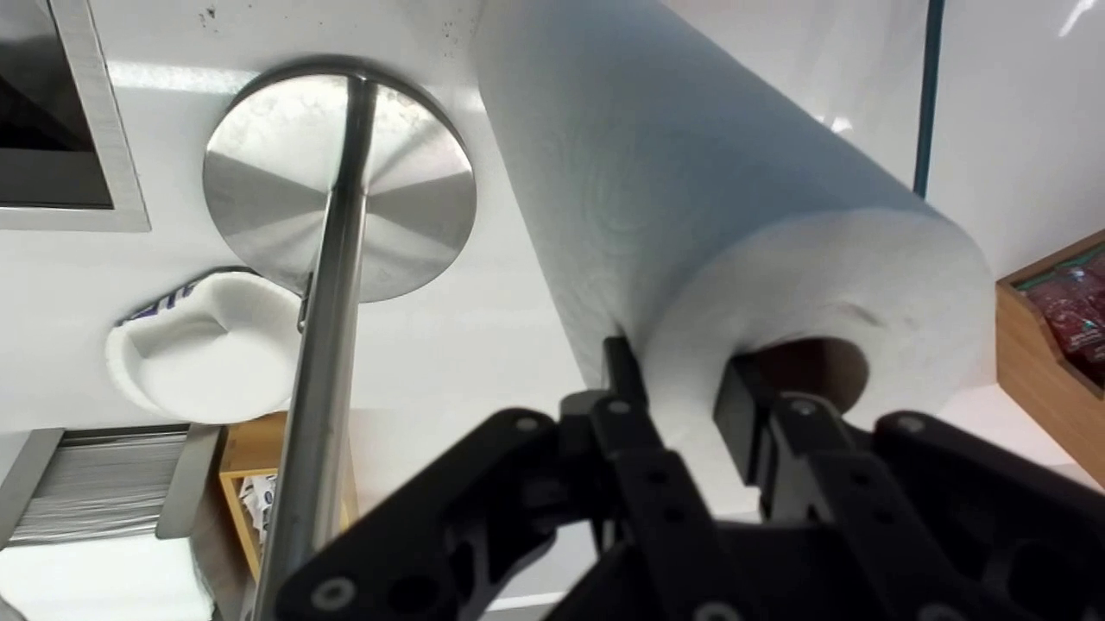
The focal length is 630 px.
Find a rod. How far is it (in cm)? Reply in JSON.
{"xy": [305, 505], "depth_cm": 22.9}
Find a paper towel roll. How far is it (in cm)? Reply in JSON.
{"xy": [735, 240], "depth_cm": 13.0}
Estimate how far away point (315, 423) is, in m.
0.260
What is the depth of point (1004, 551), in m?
0.103
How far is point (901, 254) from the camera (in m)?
0.138
